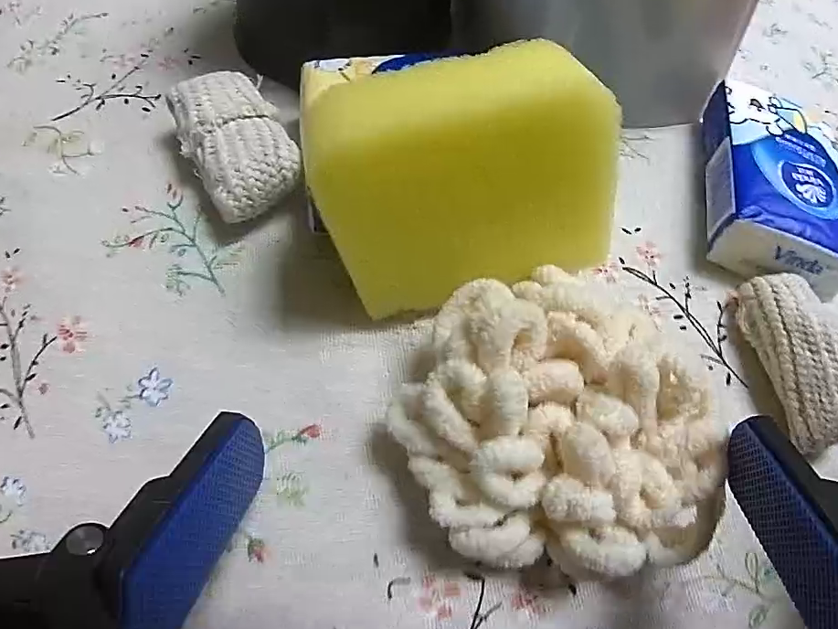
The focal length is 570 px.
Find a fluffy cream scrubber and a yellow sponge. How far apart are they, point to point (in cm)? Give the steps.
Fluffy cream scrubber: at (556, 431), depth ≈ 10.7 cm
Yellow sponge: at (465, 165), depth ≈ 11.0 cm
Gap in the image plane ≈ 5.5 cm
Depth gap = 11.0 - 10.7 = 0.3 cm
Straight-line distance = √(gap in the image plane² + depth gap²) = √(5.5² + 0.3²) = 5.5 cm
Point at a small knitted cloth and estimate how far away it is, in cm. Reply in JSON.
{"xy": [234, 149], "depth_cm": 14.0}
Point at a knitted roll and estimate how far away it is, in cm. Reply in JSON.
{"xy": [799, 362], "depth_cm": 13.7}
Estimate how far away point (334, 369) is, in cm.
13.4
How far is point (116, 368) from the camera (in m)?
0.120
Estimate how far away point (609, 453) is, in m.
0.101
